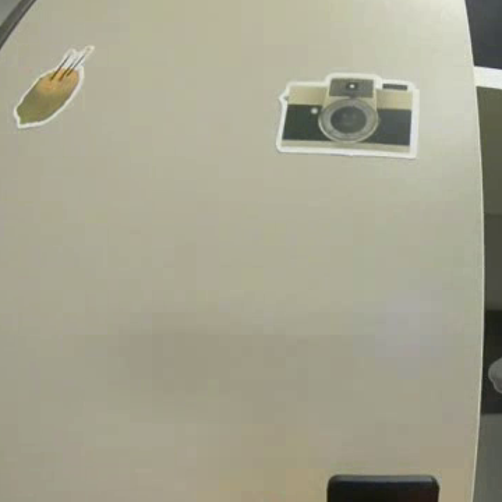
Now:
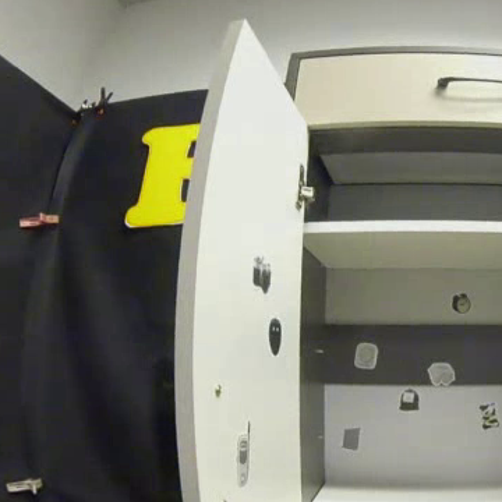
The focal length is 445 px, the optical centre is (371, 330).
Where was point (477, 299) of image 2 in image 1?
hidden
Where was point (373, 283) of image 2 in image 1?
hidden
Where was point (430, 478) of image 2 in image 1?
out of view
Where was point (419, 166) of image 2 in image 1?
hidden
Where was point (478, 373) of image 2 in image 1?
hidden
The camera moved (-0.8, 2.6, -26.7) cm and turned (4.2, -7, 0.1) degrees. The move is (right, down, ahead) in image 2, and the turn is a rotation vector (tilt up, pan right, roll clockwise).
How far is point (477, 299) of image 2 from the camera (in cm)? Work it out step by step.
In image 1: hidden, so can't triangulate
Estimated depth ≈ 75.4 cm
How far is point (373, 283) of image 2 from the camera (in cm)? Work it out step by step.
In image 1: hidden, so can't triangulate
Estimated depth ≈ 77.9 cm
